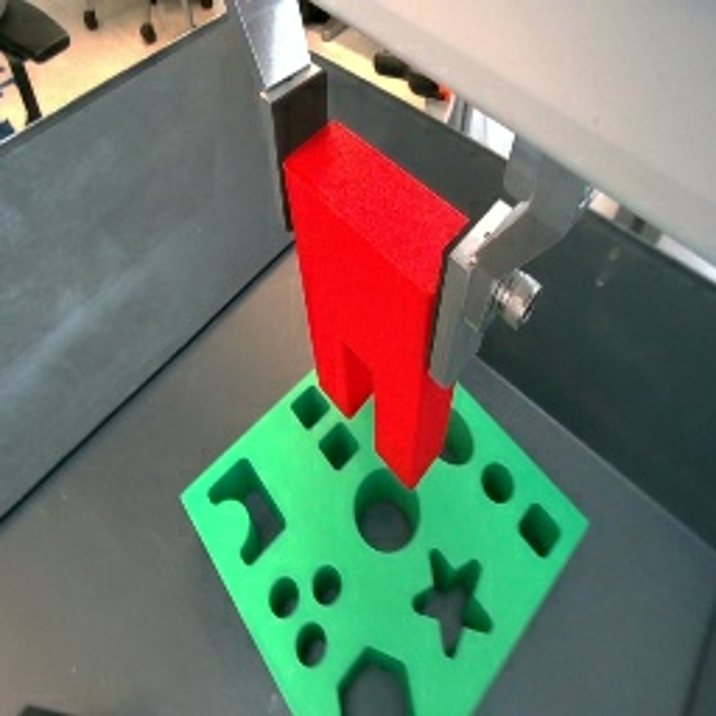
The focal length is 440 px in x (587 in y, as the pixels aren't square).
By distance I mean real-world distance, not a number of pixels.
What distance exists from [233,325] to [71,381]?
6.46 inches

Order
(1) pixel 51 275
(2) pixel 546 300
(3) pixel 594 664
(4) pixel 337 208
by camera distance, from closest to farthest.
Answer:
(4) pixel 337 208 → (3) pixel 594 664 → (2) pixel 546 300 → (1) pixel 51 275

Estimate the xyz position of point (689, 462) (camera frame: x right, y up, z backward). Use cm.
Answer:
(28.0, -6.5, -35.7)

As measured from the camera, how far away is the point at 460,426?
0.39 m

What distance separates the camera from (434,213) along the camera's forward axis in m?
0.13

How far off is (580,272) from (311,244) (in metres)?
0.29

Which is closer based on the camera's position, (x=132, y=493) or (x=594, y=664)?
(x=594, y=664)

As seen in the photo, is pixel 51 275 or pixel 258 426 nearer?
pixel 258 426

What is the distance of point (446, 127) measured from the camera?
1.324 ft

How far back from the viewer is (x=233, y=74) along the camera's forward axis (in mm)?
516

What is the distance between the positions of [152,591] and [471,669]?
0.26 metres

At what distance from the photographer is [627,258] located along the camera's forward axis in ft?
1.09

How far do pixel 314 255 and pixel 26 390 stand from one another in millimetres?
388

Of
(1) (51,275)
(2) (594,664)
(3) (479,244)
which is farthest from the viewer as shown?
(1) (51,275)

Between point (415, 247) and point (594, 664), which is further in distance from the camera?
point (594, 664)

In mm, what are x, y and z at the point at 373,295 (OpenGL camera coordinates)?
(7, 15, -138)

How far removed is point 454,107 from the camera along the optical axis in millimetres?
451

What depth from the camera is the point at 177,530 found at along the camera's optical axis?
39.1cm

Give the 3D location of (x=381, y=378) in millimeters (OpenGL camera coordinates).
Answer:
(12, -6, -163)

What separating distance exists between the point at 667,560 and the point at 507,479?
0.491 feet

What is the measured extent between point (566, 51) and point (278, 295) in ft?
1.53

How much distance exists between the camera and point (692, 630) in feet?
1.13

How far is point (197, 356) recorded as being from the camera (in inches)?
18.74
